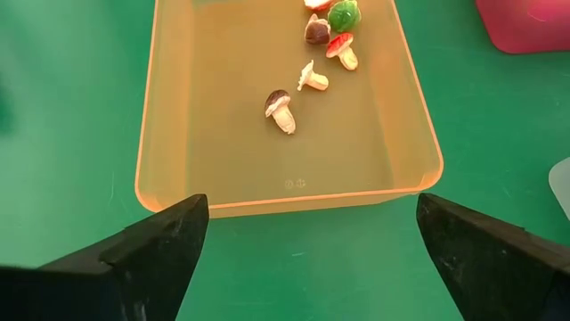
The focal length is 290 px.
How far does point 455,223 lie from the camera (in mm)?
88

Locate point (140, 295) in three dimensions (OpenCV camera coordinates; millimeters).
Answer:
(-34, 32, 67)

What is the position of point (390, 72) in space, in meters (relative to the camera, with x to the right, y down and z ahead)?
(0.083, -0.068, 0.225)

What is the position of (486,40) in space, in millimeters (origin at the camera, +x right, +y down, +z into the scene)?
(201, -119, 284)

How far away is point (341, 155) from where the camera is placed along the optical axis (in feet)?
0.797

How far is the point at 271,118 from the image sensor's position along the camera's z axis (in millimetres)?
260

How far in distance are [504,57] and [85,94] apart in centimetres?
40.6

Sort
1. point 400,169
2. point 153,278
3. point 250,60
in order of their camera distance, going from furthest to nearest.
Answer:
point 250,60 > point 400,169 > point 153,278

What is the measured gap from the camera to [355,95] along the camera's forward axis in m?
0.264

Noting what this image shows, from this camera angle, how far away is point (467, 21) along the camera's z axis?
0.293m

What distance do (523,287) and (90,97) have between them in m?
0.334

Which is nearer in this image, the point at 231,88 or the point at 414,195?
the point at 414,195

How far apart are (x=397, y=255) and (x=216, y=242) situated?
138 millimetres

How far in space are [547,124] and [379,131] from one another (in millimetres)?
145

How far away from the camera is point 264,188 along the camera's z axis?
0.236 meters

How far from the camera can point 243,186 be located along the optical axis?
0.778ft

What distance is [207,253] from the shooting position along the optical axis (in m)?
0.221

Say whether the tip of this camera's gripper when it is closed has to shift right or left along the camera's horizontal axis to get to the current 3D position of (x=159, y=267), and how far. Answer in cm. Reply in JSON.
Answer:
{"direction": "left", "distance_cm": 4.3}

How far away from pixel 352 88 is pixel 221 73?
0.415ft

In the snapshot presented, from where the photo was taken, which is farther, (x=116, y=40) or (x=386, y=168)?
(x=116, y=40)

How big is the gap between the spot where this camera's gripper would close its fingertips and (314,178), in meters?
0.129

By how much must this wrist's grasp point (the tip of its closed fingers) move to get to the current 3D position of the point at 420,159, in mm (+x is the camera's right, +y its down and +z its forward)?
(80, -19, 81)

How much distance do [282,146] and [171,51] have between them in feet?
0.405

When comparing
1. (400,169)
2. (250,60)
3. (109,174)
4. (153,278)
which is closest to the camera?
(153,278)

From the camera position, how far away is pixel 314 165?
0.793ft

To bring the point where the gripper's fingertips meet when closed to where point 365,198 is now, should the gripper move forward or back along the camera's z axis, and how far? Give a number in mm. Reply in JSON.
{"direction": "forward", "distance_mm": 77}

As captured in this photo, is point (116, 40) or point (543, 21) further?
point (116, 40)
